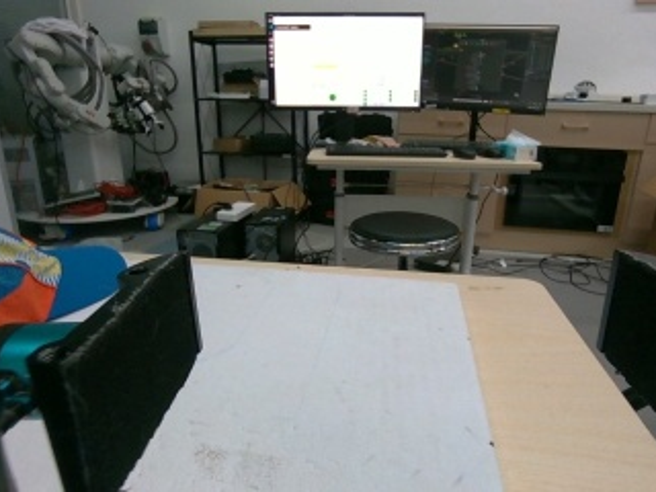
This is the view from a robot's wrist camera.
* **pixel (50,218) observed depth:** 2.70 m
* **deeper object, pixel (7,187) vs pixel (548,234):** pixel (548,234)
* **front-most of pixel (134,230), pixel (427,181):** pixel (427,181)
